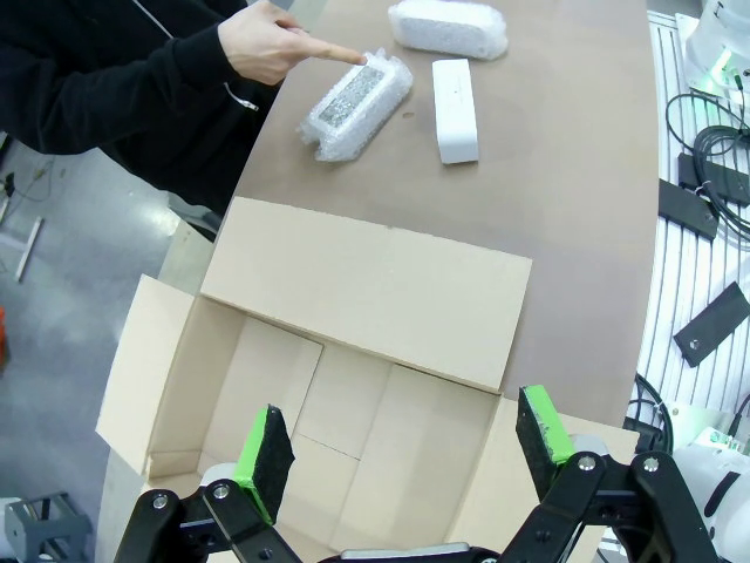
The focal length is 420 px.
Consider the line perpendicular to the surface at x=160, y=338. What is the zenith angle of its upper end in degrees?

4°

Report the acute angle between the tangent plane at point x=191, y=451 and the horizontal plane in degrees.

86°

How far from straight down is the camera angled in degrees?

22°

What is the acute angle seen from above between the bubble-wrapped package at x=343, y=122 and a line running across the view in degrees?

47°

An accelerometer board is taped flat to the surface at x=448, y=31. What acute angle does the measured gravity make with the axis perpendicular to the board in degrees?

87°

